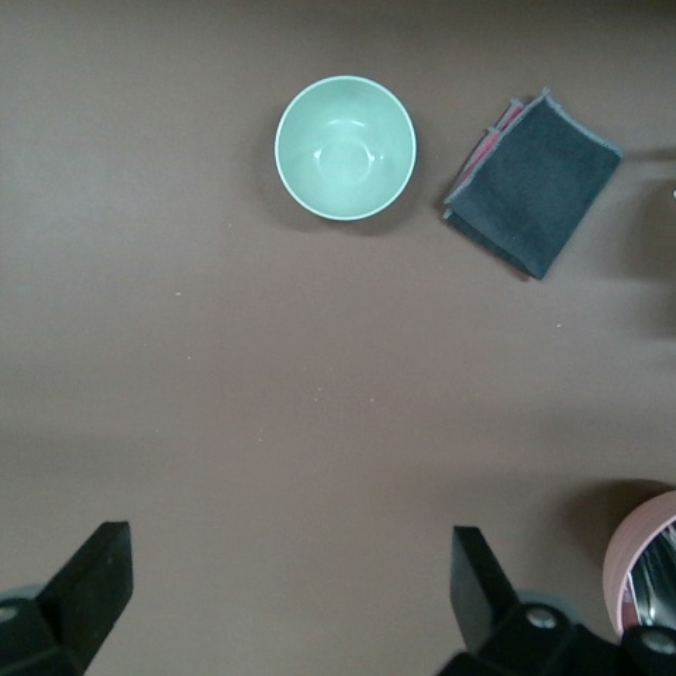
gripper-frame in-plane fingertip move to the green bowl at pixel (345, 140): Right: 3cm and up: 20cm
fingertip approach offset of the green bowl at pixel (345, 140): 37cm
